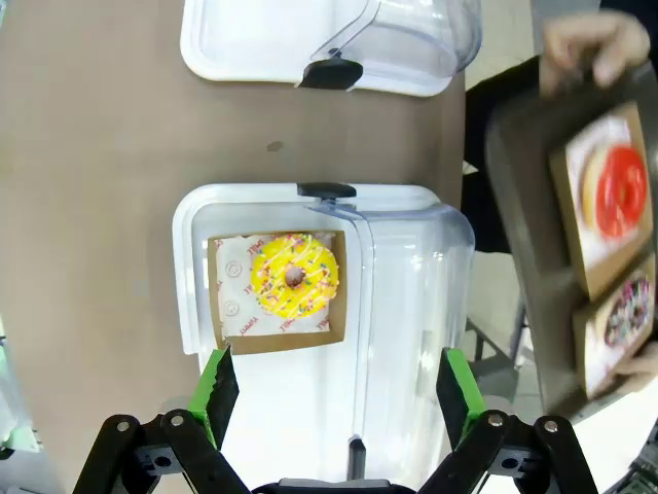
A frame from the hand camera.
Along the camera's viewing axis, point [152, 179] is 35cm out.
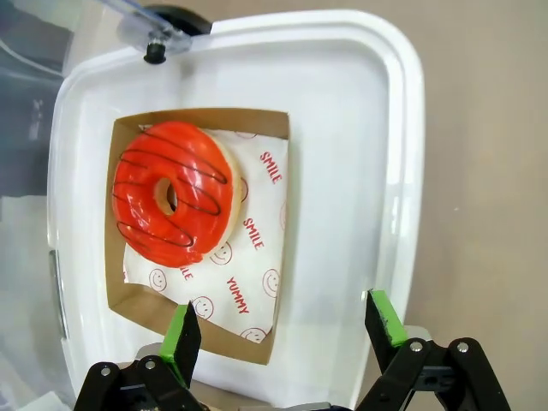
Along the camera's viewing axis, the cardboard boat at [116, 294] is 21cm out.
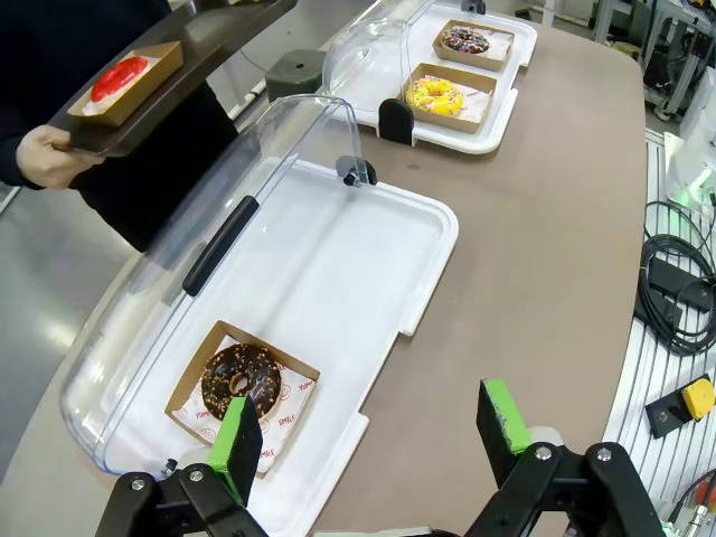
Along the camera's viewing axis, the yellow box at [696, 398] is 45cm out.
